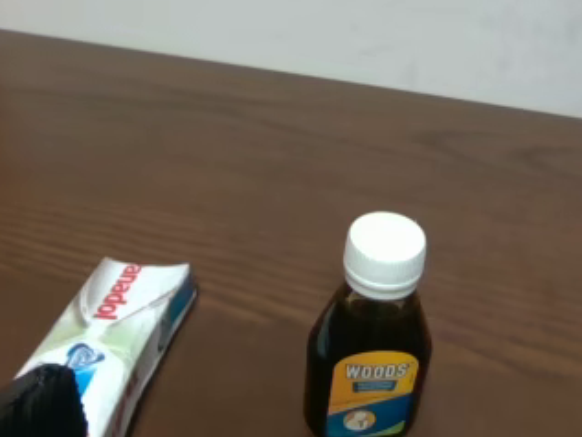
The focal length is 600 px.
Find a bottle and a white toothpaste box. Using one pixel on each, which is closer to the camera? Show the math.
Bottle: pixel (369, 346), depth ≈ 23.2 cm
White toothpaste box: pixel (112, 333), depth ≈ 27.3 cm
Comparison: 23.2 < 27.3
Answer: bottle
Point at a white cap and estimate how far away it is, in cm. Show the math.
Position in the image: (386, 235)
Opposite edges: (384, 212), (384, 298)
Size in the image = 298 - 212 = 86 px
Actual size ≈ 3.3 cm
Distance from the camera = focal length * actual size / size in the image = 600 * 3.3 / 86 = 23.0 cm
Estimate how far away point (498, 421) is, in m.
0.287
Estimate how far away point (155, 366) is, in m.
0.290
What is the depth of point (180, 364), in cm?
29.8
